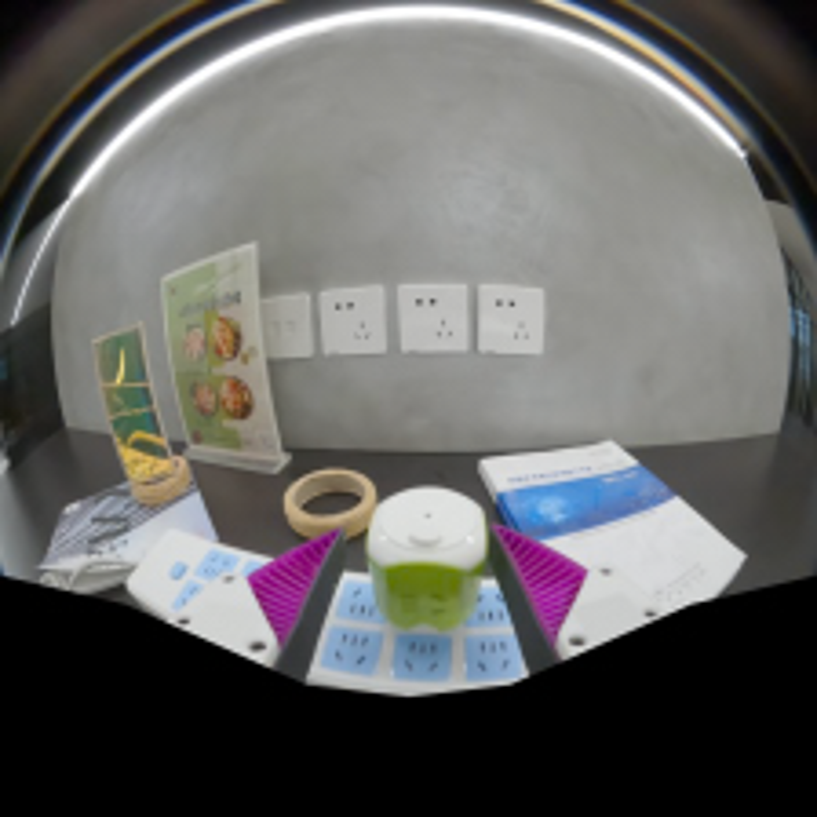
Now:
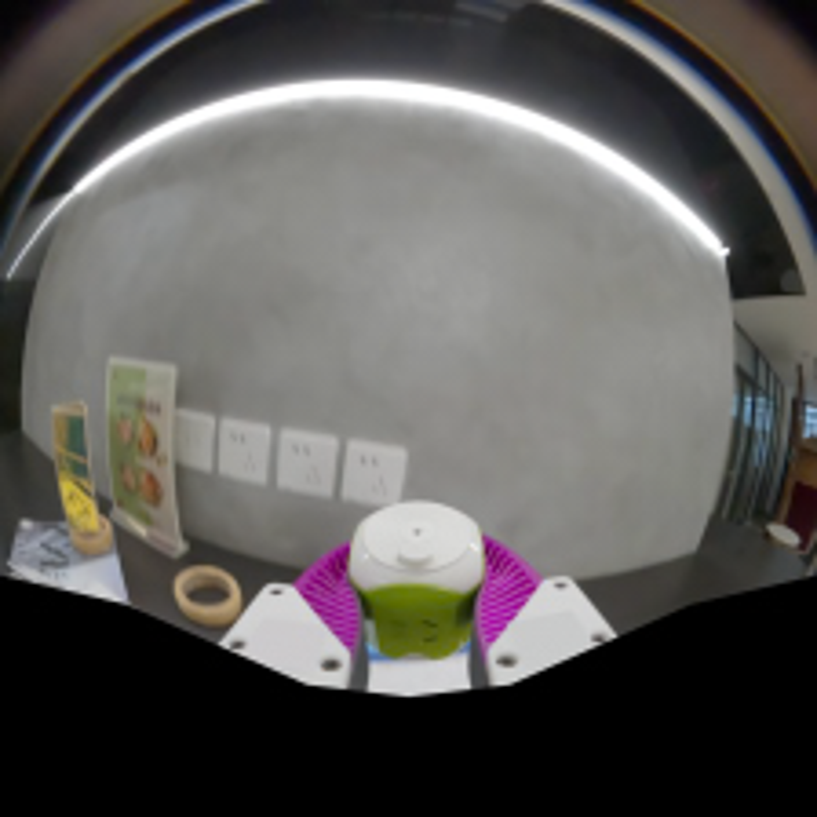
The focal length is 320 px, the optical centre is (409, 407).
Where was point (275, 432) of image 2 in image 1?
[390, 288]
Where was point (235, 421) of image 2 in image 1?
[337, 289]
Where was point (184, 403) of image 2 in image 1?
[268, 289]
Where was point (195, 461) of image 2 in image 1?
[290, 350]
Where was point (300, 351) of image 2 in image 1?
[406, 198]
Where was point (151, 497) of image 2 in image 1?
[237, 409]
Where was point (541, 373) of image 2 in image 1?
[647, 214]
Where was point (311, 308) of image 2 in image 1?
[408, 157]
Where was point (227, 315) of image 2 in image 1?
[308, 184]
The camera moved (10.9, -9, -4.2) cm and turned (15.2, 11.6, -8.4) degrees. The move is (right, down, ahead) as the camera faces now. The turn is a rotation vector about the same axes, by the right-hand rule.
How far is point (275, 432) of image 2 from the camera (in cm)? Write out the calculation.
In image 1: (390, 288)
Lens distortion: too large to triangulate
Depth by eye: about 44.4 cm
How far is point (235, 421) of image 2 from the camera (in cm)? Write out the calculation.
In image 1: (337, 289)
Lens distortion: too large to triangulate
Depth by eye: about 43.7 cm
